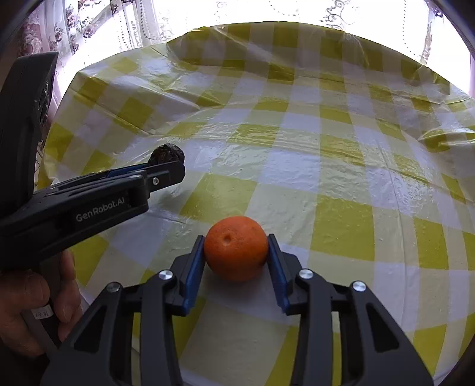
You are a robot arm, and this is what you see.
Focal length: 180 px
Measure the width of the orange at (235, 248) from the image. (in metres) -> Around 0.038m.
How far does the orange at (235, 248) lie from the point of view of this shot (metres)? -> Around 0.097m.
